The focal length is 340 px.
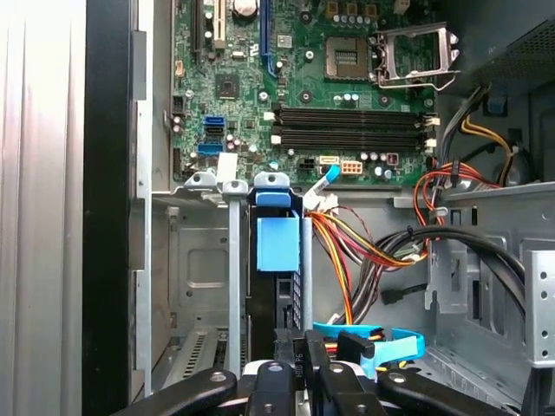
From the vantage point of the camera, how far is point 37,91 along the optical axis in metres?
0.316

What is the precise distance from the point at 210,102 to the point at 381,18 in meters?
0.184

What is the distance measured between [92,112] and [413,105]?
11.18 inches

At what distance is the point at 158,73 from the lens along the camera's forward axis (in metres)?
0.259

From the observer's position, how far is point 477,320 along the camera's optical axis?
0.334 metres

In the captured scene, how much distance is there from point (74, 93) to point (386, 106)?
0.969 ft

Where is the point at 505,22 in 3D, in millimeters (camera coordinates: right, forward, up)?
(169, 251, 141)

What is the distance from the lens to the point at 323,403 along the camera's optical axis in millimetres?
99

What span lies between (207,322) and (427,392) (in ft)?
0.826

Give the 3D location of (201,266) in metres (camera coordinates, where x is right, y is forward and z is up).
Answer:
(-0.071, 0.321, -0.051)

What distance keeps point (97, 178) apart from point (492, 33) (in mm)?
299

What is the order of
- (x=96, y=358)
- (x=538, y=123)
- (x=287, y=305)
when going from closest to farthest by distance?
(x=96, y=358) → (x=287, y=305) → (x=538, y=123)

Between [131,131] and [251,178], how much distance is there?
0.166 m

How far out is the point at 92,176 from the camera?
14.7cm

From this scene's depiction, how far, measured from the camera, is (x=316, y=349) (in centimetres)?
12.8

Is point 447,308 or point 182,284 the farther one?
point 182,284

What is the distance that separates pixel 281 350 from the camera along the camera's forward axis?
134mm

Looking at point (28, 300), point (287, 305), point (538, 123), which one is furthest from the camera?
point (538, 123)

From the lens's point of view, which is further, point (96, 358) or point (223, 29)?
point (223, 29)

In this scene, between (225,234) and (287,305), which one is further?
(225,234)

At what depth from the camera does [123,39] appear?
0.150 m

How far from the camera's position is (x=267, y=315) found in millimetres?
174

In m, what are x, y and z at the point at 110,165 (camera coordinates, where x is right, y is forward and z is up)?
(-0.073, 0.148, 0.020)
